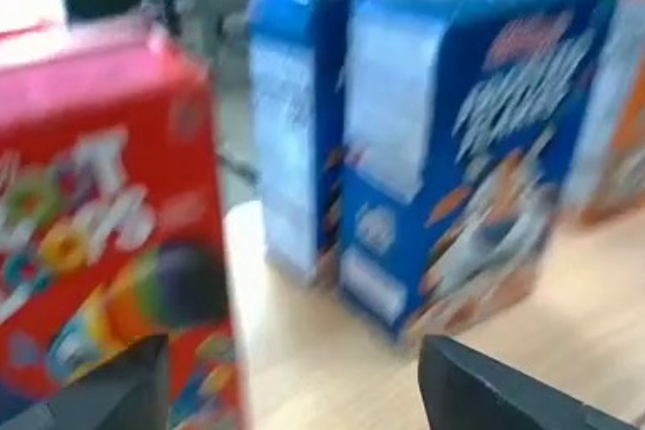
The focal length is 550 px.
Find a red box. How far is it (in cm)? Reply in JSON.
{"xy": [4, 182], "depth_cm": 10.3}
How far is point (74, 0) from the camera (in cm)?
411.9
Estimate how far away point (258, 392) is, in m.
0.197
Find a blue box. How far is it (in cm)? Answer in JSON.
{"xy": [475, 48], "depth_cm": 14.4}
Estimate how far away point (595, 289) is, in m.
0.229
